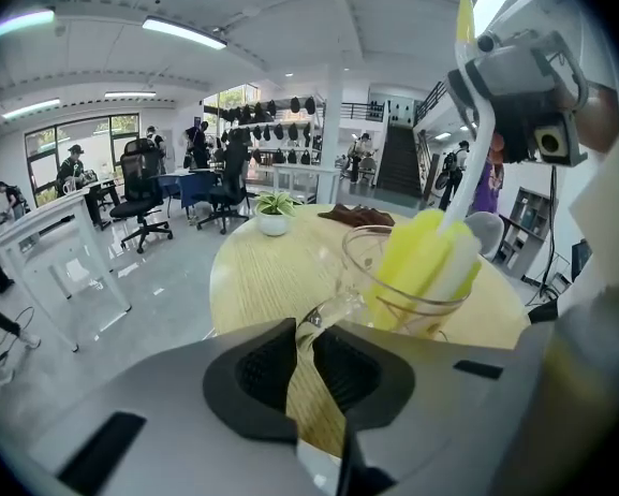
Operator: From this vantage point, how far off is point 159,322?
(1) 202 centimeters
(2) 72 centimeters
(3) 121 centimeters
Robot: (2) 72 centimeters
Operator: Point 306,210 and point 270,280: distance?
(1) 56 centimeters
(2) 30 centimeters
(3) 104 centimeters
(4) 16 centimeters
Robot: (2) 30 centimeters
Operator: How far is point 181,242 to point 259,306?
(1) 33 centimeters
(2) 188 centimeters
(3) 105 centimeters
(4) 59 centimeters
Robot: (2) 188 centimeters
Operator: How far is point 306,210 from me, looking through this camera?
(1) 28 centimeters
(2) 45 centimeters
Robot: (2) 45 centimeters
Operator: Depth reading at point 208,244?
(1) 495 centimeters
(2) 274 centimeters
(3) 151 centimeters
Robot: (3) 151 centimeters
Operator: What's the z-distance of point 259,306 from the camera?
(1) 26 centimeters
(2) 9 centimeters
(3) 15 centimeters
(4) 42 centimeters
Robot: (3) 15 centimeters
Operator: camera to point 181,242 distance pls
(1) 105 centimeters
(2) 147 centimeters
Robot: (2) 147 centimeters
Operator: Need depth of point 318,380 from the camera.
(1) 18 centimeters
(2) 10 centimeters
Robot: (2) 10 centimeters
